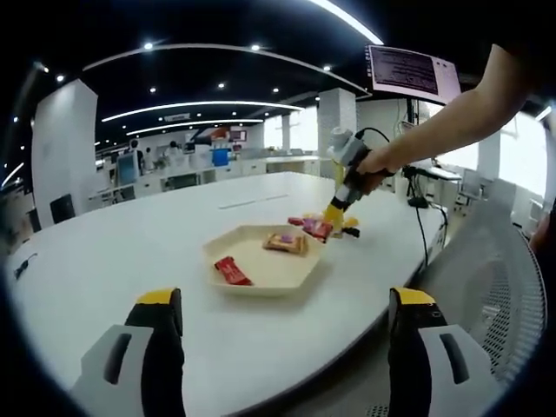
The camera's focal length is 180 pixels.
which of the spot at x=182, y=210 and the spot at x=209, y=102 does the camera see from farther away the spot at x=209, y=102
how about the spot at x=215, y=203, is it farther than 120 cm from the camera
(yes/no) No
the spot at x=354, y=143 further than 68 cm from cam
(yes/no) No
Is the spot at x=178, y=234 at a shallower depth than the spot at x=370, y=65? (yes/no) Yes
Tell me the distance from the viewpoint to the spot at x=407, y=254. Approximately 30.8 cm.
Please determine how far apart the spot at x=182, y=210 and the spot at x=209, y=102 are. 496.6 cm or so.
